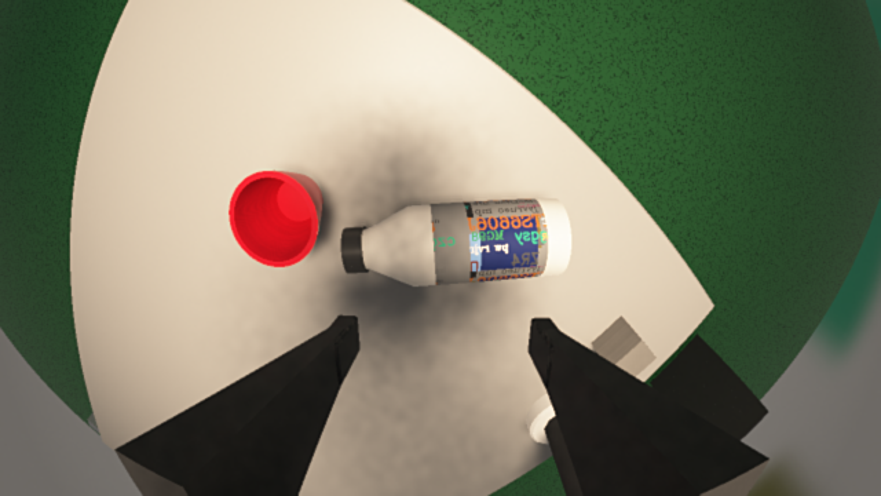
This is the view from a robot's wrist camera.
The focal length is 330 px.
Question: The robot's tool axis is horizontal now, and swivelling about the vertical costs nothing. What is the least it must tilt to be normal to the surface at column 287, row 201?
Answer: Approx. 89 degrees.

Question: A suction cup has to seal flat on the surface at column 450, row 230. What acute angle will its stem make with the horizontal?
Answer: Approx. 51 degrees.

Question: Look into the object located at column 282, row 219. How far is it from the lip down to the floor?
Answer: Approx. 4.6 cm.

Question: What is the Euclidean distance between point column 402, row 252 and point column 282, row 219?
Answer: Approx. 9.8 cm.

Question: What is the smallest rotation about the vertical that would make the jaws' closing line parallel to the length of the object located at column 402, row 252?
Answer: Approx. 3 degrees.

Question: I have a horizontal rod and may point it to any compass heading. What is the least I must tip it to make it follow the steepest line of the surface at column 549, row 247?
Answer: Approx. 8 degrees.

